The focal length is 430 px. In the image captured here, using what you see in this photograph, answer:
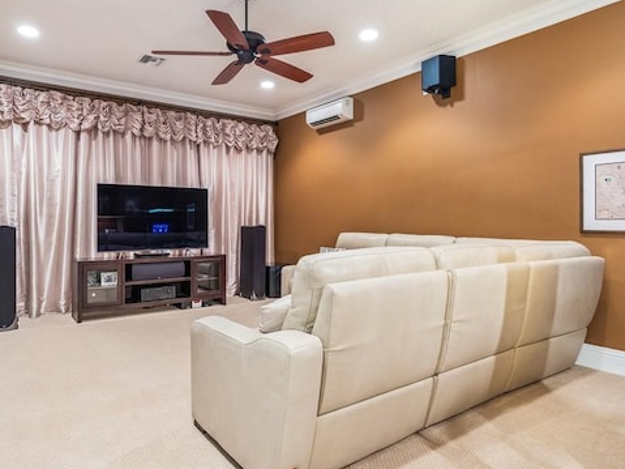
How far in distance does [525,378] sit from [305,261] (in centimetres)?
191

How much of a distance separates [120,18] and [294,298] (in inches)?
119

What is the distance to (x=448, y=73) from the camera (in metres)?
4.14

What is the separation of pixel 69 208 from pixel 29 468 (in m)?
3.51

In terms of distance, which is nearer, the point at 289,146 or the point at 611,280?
the point at 611,280

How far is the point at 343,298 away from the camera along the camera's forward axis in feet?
5.26

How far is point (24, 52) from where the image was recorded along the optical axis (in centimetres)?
393

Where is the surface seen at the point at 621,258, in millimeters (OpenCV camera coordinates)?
(2179, 160, 3256)

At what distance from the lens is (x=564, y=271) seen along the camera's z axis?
9.17 feet

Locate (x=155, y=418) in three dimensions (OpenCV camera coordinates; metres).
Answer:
(-0.85, 0.99, 2.26)

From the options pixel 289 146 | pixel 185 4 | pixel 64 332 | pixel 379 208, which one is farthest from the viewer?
pixel 289 146

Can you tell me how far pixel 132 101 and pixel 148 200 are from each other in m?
1.33

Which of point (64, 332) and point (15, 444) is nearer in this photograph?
point (15, 444)

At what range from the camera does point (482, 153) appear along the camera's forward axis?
13.3 ft

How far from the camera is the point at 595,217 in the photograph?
335cm

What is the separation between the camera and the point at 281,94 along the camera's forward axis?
5.66 m

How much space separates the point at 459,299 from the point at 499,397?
3.37 feet

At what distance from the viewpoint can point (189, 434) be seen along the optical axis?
6.91ft

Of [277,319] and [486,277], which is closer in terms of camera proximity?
[277,319]

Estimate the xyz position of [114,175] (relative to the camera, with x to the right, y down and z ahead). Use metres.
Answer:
(-2.42, -0.72, 4.97)

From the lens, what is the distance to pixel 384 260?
1901mm

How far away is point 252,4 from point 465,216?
105 inches

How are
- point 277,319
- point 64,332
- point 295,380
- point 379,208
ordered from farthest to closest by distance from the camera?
point 379,208
point 64,332
point 277,319
point 295,380
